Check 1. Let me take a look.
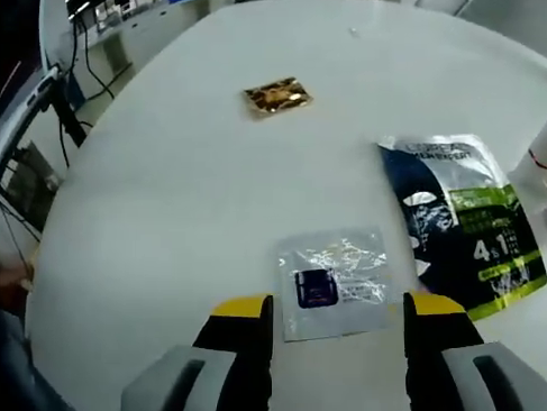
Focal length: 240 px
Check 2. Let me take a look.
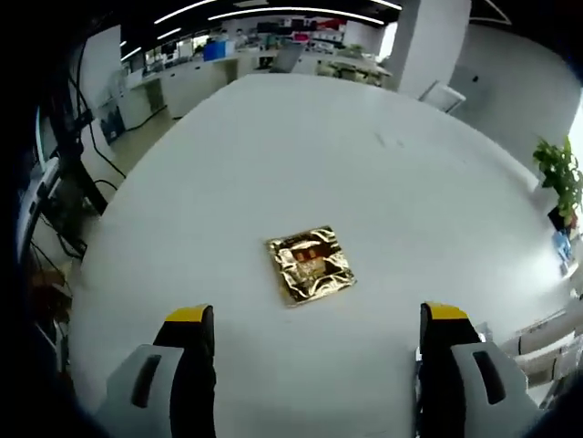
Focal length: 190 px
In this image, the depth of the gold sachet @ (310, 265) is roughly 16.3 centimeters.
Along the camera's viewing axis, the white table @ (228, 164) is 23.3 centimeters out.
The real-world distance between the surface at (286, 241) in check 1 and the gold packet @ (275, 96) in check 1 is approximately 16.5 centimeters.
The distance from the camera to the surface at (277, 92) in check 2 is 43.9 centimeters.
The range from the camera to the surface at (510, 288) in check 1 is 9.4 centimeters.
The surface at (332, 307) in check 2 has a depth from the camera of 14.4 centimeters.
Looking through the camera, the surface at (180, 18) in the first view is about 167.5 centimeters away.
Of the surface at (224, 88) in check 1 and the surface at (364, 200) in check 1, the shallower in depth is the surface at (364, 200) in check 1.
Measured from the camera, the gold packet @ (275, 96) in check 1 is 23.7 centimeters away.
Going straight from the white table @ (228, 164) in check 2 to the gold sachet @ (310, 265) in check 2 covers 17.3 centimeters.
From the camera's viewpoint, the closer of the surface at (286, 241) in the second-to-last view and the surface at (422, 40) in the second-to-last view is the surface at (286, 241) in the second-to-last view.
